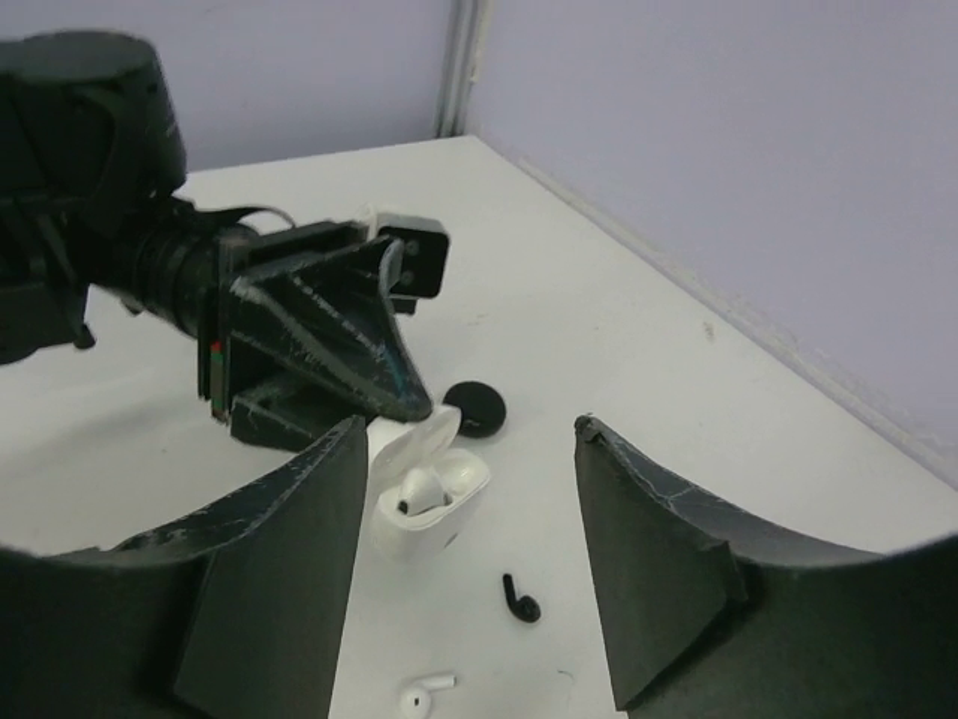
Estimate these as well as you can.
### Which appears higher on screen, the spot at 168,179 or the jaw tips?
the spot at 168,179

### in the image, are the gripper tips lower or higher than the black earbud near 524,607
higher

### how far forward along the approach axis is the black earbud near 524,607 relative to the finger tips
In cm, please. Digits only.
2.1

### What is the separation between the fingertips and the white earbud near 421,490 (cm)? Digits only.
4.8

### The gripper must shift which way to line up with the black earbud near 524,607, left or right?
right

